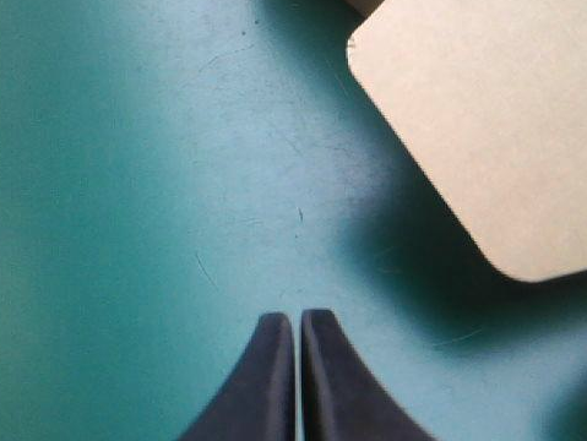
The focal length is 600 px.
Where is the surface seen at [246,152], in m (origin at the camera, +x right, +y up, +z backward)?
(-0.025, 0.036, -0.322)

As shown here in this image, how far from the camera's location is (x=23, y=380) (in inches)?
10.03

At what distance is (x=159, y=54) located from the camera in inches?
14.29

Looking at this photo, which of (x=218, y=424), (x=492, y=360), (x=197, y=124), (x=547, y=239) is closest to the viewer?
(x=218, y=424)

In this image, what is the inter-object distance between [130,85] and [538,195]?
0.246m

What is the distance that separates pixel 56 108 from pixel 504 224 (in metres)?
0.256

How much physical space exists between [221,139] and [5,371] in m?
0.151

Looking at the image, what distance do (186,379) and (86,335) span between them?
49 millimetres

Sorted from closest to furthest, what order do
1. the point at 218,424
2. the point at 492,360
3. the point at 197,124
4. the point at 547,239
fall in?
the point at 218,424 < the point at 547,239 < the point at 492,360 < the point at 197,124

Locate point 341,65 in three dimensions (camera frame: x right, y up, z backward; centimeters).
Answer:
(2.9, 9.3, -35.9)

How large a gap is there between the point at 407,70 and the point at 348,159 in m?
0.117

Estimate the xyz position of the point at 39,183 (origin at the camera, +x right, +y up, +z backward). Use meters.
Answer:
(-0.129, 0.019, -0.309)

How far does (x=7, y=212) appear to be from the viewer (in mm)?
300

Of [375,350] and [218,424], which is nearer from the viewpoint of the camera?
[218,424]

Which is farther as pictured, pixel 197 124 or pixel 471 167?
pixel 197 124

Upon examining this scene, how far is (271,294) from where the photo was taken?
0.906 feet

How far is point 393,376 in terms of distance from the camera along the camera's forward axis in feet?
0.841

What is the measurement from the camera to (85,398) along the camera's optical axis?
0.823 feet

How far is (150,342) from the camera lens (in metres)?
0.264

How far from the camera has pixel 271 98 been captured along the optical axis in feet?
1.128

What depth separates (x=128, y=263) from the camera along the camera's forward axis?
11.19 inches
